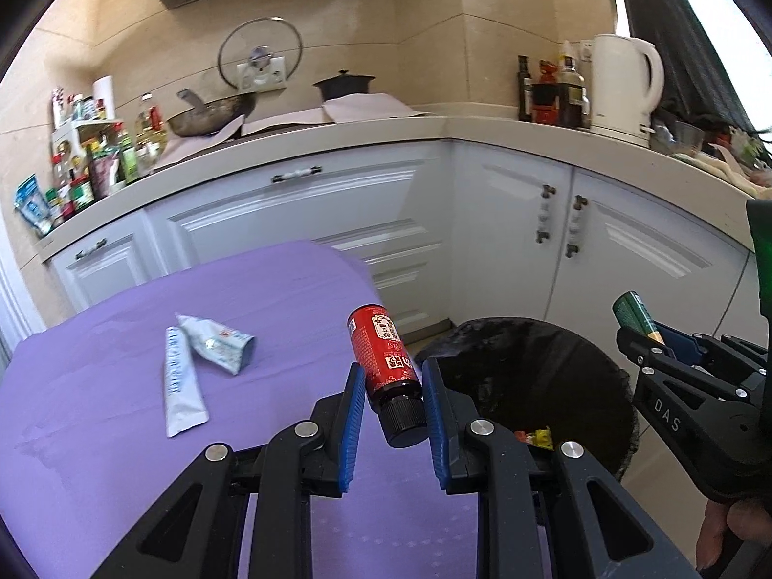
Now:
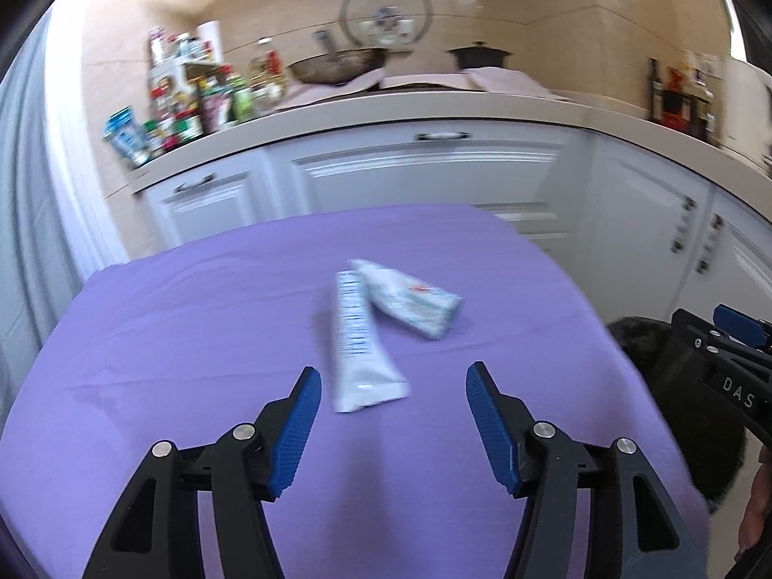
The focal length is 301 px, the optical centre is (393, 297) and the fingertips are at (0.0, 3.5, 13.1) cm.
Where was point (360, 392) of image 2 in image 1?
[178, 421]
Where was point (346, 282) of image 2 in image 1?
[171, 336]
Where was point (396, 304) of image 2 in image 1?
[209, 349]
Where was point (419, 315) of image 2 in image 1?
[225, 356]
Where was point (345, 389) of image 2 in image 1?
[170, 419]
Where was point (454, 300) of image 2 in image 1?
[246, 340]
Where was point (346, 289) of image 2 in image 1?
[170, 341]
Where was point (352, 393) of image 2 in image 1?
[174, 422]
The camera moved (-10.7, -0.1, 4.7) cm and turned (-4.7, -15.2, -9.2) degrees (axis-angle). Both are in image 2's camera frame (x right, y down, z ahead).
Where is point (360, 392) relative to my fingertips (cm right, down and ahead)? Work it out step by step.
In image 1: (178, 421)
Lens distortion: too large to triangulate
Depth by eye ≈ 17.7 cm
Right of the camera ≈ -2.0 cm
Down from the camera ≈ 5.8 cm
From the fingertips = (right, down, depth) − fingertips = (-2.0, 5.8, 17.7) − (0.0, 3.5, 13.1) = (-2.0, 2.3, 4.6) cm
Between the fingers? no
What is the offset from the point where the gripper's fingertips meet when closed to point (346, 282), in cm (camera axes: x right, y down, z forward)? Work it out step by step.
In image 1: (171, 336)
Lens distortion: too large to triangulate
Depth by eye ≈ 22.3 cm
Right of the camera = (x − centre x) × depth / focal length = (346 − 393) × 22.3 / 301 = -3.5 cm
Down from the camera = (y − centre y) × depth / focal length = (282 − 297) × 22.3 / 301 = -1.1 cm
From the fingertips = (right, down, depth) − fingertips = (-3.5, -1.1, 22.3) − (0.0, 3.5, 13.1) = (-3.5, -4.6, 9.2) cm
Between the fingers? no
